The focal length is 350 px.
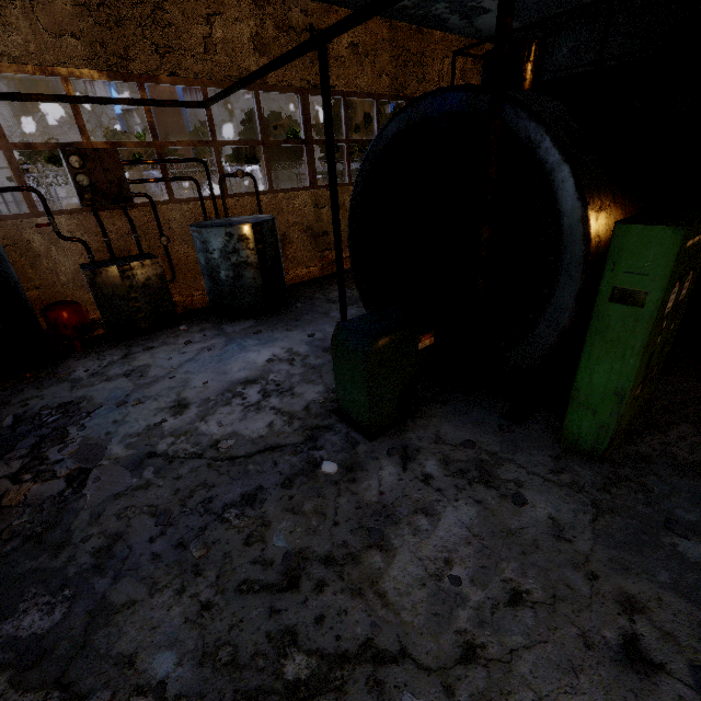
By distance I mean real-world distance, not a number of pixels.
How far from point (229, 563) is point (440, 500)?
2.05 m

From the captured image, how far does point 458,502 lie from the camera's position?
3.48 metres

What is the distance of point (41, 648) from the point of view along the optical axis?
8.44 feet

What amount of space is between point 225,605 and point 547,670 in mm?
2334

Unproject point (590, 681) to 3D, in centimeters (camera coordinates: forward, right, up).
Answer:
(223, 153, -211)

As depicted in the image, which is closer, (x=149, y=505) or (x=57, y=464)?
(x=149, y=505)

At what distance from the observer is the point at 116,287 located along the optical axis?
733cm

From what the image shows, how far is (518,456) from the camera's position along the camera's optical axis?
3971 millimetres

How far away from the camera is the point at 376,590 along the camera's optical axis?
9.18 feet

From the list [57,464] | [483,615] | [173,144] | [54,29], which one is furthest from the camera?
[173,144]

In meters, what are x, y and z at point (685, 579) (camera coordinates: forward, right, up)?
(2.72, 2.60, -1.78)

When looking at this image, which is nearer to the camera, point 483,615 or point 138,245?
point 483,615

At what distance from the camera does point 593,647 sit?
238cm

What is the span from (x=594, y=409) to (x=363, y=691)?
3.24 meters

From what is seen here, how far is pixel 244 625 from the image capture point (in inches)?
104

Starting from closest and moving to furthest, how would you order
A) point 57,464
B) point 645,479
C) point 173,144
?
point 645,479 → point 57,464 → point 173,144

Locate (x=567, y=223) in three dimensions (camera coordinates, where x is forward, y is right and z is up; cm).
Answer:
(326, 202, 118)

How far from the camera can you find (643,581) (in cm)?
273

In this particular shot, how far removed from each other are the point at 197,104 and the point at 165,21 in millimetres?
1667

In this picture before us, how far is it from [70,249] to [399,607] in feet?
29.3

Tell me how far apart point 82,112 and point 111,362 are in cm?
10534

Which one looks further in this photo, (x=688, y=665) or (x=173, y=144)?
(x=173, y=144)

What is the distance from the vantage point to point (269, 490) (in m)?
3.78
